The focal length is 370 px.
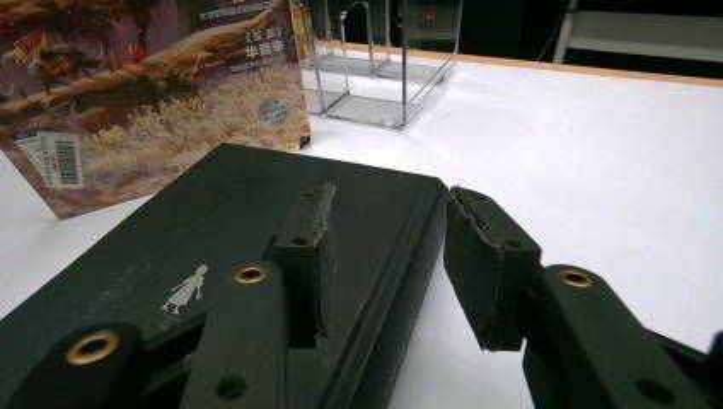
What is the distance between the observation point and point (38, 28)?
0.20 m

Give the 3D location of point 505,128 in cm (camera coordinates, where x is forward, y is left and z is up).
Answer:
(30.1, -11.8, 6.2)

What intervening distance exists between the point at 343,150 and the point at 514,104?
0.16 metres

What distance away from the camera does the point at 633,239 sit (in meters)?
0.20

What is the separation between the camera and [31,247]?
0.24 meters

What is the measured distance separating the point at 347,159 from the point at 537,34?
1739mm

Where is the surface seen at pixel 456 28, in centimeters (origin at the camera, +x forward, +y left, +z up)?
(36.6, -9.5, 17.5)

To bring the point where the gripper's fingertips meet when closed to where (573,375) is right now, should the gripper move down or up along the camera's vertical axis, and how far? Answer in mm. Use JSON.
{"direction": "down", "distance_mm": 19}

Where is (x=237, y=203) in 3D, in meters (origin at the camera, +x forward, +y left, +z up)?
(0.195, 0.064, 0.000)

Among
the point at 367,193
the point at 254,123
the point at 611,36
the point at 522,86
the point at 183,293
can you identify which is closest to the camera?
the point at 183,293

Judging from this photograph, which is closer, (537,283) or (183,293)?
(537,283)

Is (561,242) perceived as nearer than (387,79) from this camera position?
Yes

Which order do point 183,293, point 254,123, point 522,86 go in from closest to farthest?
point 183,293, point 254,123, point 522,86

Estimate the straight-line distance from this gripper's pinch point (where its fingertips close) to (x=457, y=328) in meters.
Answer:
0.08

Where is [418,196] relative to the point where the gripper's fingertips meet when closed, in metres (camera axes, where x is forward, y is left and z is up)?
(0.074, -0.020, 0.010)

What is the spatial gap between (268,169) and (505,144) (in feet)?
0.59

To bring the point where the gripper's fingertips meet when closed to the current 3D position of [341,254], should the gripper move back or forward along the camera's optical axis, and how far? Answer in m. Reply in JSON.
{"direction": "forward", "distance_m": 0.048}

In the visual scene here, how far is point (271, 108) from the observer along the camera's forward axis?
0.911 ft

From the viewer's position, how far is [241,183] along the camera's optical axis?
20.9 cm

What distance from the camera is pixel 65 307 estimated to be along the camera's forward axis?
0.498 feet

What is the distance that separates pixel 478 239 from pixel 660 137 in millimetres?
284

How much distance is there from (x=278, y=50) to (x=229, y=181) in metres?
0.11

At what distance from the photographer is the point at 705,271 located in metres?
0.18

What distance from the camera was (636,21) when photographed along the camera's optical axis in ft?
4.82

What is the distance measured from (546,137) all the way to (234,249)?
246 millimetres

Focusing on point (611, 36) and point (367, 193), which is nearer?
point (367, 193)

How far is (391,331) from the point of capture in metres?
0.14
